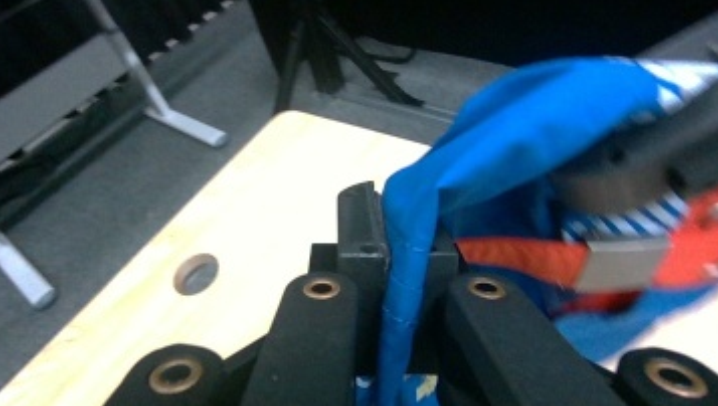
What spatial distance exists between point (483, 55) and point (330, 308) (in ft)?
5.186

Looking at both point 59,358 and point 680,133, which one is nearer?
point 680,133

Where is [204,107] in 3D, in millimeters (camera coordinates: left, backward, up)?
(638, -1768, 393)

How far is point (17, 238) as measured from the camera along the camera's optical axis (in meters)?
1.454

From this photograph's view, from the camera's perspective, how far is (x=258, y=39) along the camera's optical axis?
2.073 meters

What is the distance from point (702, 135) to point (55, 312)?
59.36 inches

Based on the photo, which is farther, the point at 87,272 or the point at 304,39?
the point at 304,39

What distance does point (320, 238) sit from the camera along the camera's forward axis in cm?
43.6

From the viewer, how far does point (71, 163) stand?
1.682 meters

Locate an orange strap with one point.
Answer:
[513,258]

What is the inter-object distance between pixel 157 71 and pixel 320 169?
192.8 centimetres

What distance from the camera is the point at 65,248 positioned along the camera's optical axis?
1.374 m

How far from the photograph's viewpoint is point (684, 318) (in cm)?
32.5

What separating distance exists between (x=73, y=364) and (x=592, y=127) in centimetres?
47.2

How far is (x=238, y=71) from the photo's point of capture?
1.902m

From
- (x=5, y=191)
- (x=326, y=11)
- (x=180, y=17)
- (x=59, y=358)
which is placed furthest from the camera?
(x=180, y=17)

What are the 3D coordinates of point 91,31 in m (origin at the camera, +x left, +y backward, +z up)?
(1.101, -1.736, 0.708)

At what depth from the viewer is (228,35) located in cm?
216.4
